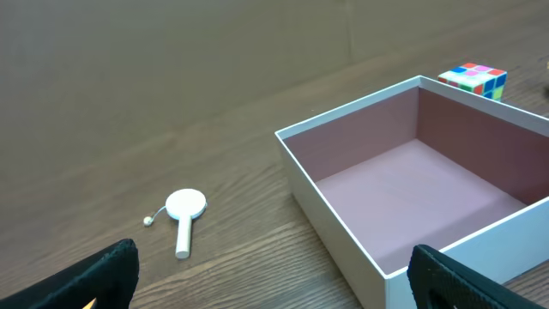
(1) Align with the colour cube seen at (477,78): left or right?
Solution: right
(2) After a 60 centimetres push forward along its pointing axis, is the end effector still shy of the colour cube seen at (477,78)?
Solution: no
